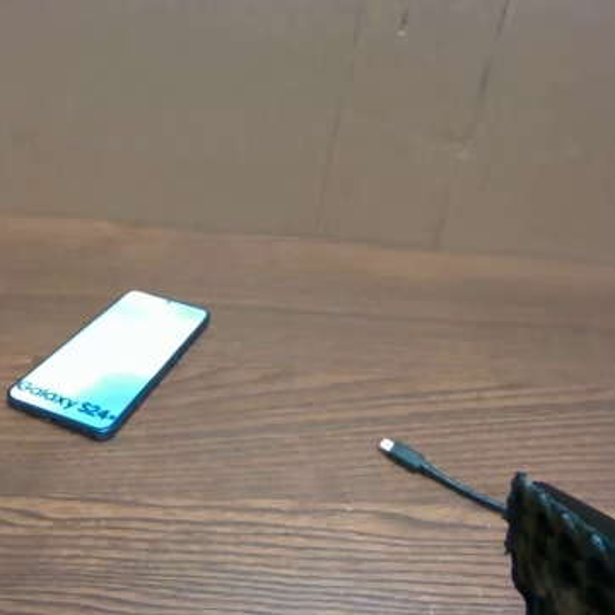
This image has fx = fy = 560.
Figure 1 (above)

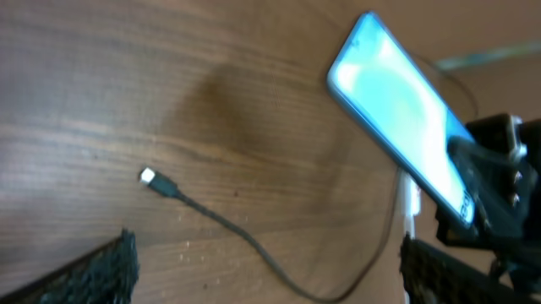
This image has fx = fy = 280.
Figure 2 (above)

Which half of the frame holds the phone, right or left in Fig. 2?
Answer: right
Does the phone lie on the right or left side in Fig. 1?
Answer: left
